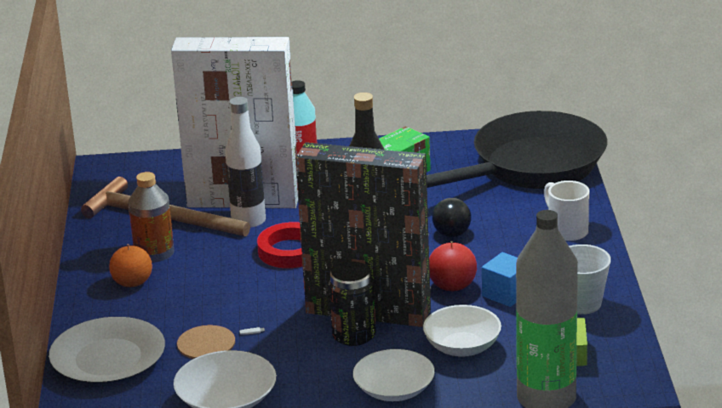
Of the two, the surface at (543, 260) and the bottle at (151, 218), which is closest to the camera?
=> the surface at (543, 260)
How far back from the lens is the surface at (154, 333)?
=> 10.0 ft
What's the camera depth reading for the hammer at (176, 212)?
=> 11.1 ft
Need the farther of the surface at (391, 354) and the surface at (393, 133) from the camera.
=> the surface at (393, 133)
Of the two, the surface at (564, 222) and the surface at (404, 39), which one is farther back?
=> the surface at (404, 39)
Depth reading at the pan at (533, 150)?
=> 11.7 ft
